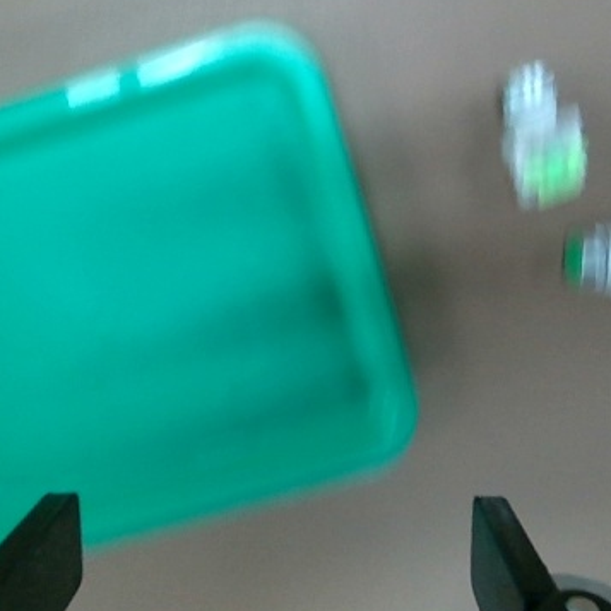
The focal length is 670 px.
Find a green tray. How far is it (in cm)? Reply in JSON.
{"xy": [91, 305], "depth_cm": 39.6}
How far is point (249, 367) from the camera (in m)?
0.410
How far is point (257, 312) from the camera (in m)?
0.401
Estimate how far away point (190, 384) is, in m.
0.411
